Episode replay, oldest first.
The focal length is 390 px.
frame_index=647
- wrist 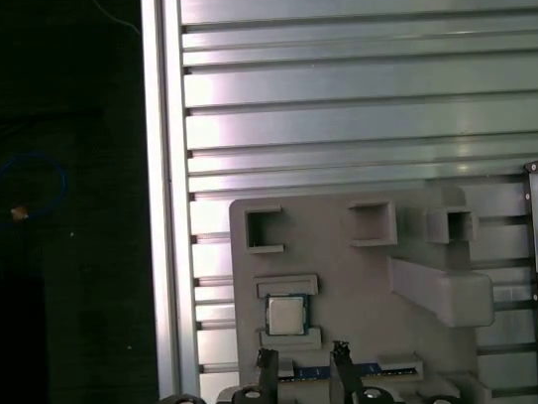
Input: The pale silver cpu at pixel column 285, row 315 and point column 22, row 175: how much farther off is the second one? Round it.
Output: ~90 centimetres
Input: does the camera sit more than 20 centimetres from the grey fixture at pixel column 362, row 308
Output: Yes
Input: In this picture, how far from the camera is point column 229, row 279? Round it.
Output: ~36 centimetres
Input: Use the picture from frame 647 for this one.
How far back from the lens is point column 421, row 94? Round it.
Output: ~37 centimetres
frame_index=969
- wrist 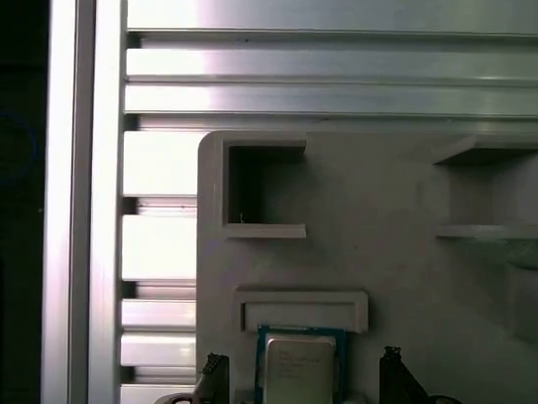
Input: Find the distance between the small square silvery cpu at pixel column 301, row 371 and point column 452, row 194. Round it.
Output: ~10 centimetres
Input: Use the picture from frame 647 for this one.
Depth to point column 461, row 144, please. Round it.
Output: ~37 centimetres
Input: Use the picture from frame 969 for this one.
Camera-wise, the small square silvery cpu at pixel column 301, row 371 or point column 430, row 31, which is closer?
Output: The small square silvery cpu at pixel column 301, row 371
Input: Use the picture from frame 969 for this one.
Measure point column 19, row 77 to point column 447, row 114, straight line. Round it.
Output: ~122 centimetres
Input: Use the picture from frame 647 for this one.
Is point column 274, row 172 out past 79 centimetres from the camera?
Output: No
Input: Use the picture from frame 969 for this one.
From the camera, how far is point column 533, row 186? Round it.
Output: ~15 centimetres
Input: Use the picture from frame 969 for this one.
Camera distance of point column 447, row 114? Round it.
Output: ~19 centimetres
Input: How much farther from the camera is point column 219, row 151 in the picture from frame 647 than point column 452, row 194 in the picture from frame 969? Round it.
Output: 20 centimetres
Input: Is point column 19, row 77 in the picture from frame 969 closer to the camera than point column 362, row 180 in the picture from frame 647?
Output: No
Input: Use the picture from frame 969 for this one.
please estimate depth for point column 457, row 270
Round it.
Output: ~17 centimetres
